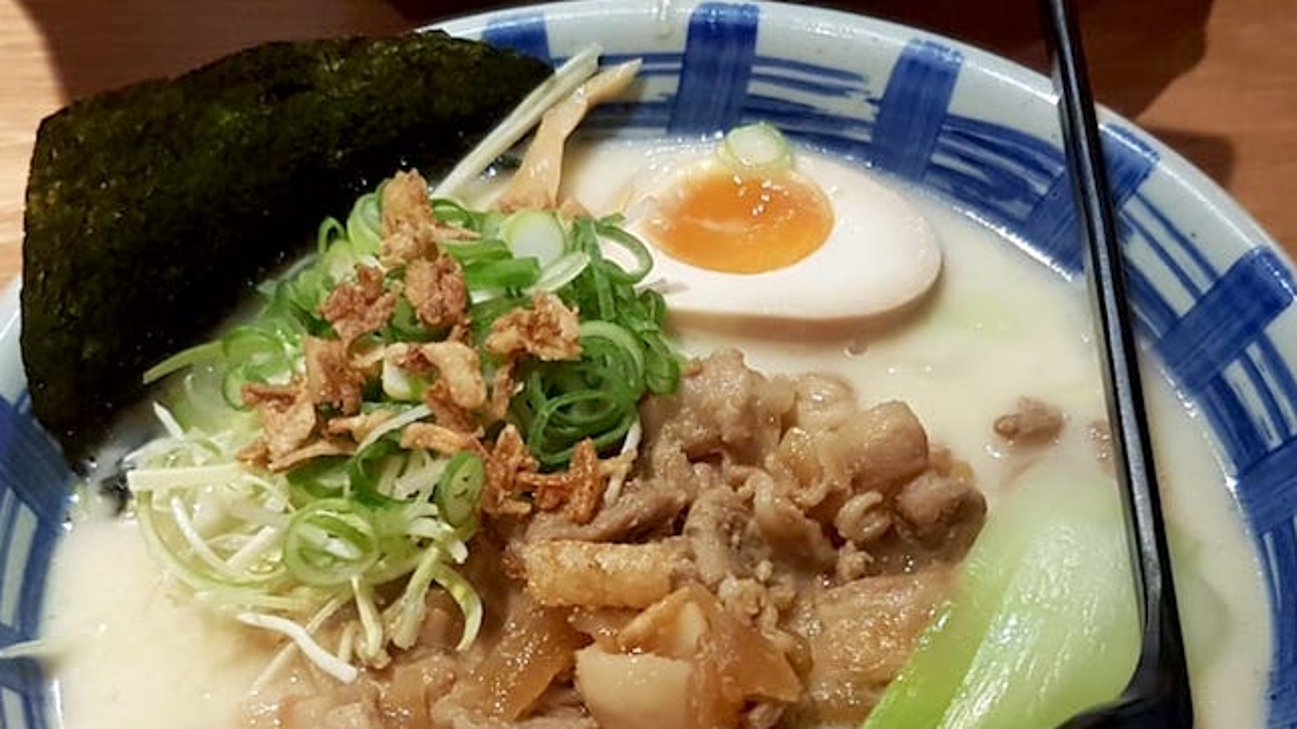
[request] real length of the soft boiled egg at (766, 230)? Use cm. Write numbers in words.
[reply] Six centimetres.
[request] please estimate depth for the nori seaweed sheet at (220, 194)
Use cm. Write numbers in words.
[reply] Thirty-four centimetres.
